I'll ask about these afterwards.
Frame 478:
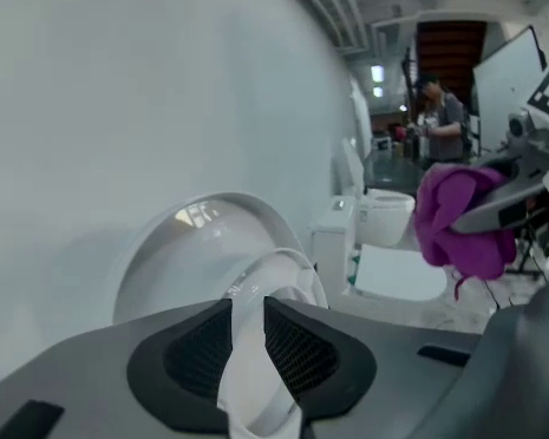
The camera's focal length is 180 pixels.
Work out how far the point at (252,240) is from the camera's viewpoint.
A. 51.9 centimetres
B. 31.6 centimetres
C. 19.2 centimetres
B.
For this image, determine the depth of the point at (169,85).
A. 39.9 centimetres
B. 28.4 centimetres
A.
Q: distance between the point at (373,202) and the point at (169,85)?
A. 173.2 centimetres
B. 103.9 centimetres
A.
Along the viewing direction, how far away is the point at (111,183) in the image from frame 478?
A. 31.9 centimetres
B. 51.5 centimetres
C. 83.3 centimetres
A.
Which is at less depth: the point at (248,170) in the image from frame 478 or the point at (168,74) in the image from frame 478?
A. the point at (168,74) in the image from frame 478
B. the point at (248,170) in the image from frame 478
A.
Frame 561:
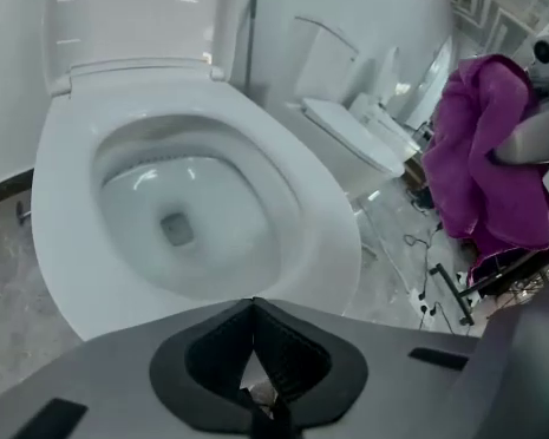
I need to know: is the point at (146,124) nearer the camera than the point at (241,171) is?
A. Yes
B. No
A.
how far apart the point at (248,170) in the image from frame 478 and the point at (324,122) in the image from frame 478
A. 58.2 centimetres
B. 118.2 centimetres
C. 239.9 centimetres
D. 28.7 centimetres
B.
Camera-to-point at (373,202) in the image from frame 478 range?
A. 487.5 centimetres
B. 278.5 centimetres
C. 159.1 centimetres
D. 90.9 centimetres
C.
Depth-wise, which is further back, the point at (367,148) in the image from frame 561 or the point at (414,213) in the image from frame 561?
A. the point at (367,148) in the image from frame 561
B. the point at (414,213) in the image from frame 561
B.
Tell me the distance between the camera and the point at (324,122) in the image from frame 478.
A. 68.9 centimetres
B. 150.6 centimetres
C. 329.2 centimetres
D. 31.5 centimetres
B.
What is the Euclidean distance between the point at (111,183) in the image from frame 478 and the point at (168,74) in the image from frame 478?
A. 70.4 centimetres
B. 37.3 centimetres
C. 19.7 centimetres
B.
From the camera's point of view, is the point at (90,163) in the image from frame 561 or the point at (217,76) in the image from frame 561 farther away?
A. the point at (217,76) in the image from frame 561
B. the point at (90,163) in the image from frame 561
A.
